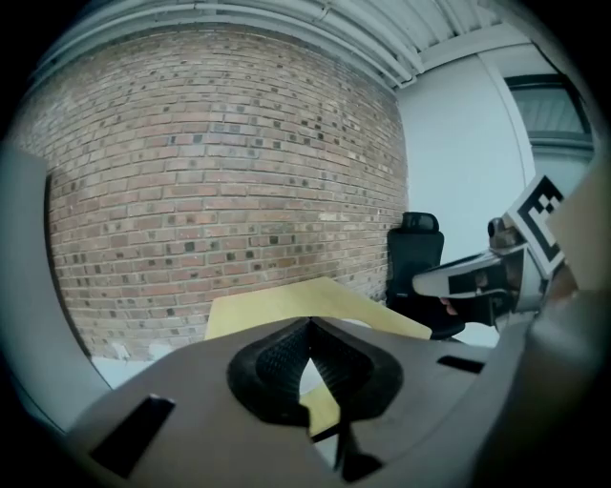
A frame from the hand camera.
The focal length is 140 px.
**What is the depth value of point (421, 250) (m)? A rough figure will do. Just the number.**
1.02

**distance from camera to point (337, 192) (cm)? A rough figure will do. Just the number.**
83

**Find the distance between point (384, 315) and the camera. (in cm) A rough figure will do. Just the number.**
44

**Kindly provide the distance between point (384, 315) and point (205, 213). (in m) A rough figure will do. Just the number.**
0.80

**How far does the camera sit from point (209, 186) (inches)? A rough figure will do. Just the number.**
20

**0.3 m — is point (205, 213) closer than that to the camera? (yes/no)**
No.

